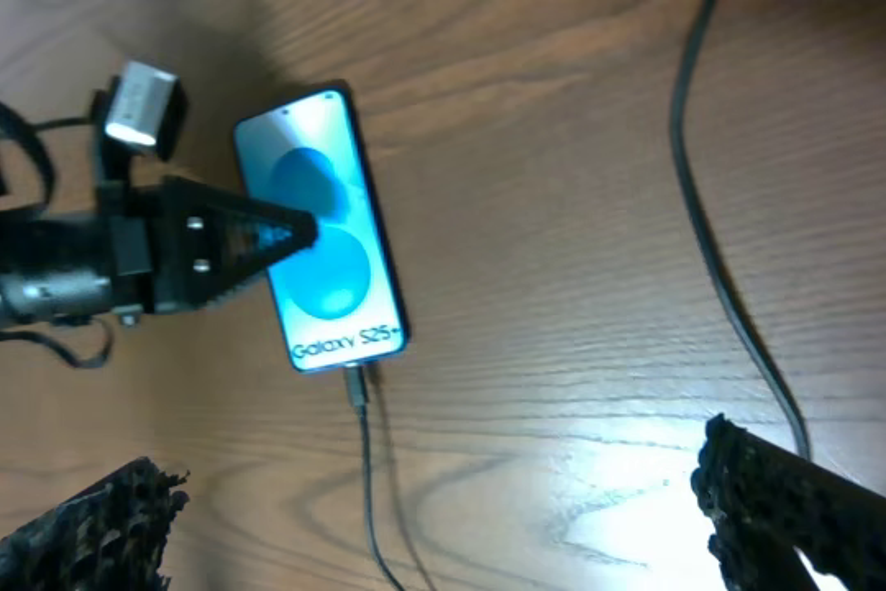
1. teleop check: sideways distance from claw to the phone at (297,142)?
Left by 7.0 cm
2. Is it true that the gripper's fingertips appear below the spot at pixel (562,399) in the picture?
Yes
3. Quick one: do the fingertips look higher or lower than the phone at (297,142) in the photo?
Lower
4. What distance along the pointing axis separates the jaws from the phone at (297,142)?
About 25.5 cm
